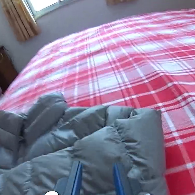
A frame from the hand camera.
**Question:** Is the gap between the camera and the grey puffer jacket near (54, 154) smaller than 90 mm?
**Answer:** no

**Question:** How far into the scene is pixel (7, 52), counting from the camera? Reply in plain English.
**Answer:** From where the picture was taken, pixel (7, 52) is about 1922 mm away.

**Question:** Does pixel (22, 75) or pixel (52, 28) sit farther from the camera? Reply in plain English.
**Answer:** Of pixel (22, 75) and pixel (52, 28), the one with the larger depth is pixel (52, 28).

